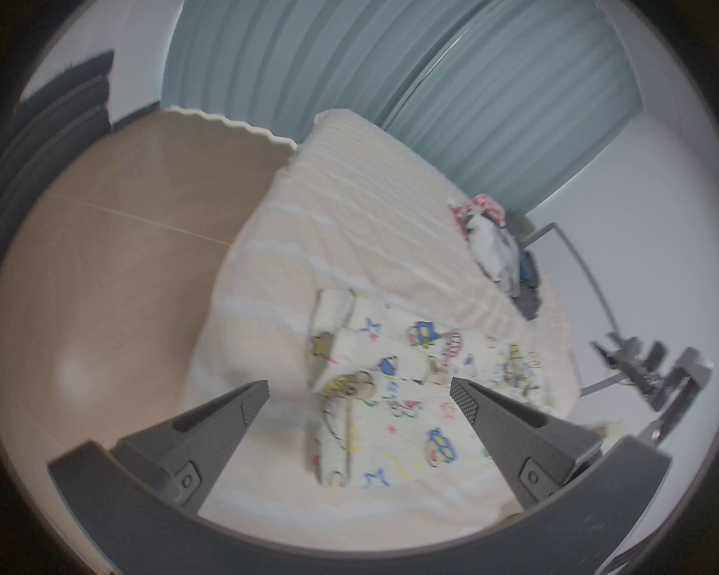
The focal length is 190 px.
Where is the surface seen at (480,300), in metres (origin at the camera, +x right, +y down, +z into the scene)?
(0.273, 0.029, 0.395)

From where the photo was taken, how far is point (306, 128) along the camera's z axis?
1103 millimetres

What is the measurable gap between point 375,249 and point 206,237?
639 millimetres

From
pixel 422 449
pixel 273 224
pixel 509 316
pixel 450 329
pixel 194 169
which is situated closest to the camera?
pixel 422 449

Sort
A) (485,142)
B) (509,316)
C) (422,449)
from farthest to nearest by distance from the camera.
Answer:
(485,142), (509,316), (422,449)

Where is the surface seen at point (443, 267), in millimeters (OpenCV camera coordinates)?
(169, -42, 374)

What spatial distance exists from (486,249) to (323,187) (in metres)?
0.477

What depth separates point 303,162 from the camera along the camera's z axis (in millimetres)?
336

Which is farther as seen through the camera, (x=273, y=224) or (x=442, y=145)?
(x=442, y=145)

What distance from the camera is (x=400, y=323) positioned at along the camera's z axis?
217 mm

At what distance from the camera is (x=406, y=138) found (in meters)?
1.147

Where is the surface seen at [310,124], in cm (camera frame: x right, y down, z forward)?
(-33.7, -112.9, 107.7)

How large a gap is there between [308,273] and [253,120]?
5.185 feet

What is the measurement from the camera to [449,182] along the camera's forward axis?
1.035m

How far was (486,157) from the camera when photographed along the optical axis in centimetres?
119.6

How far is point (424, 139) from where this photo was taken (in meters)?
1.143

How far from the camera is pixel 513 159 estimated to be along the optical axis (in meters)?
1.161

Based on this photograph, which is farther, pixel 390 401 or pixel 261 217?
pixel 261 217

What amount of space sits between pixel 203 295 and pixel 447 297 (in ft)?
2.106

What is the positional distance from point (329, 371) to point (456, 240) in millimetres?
510

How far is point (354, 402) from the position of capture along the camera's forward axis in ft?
0.464

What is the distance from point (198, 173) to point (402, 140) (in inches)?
50.02

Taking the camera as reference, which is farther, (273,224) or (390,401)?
(273,224)
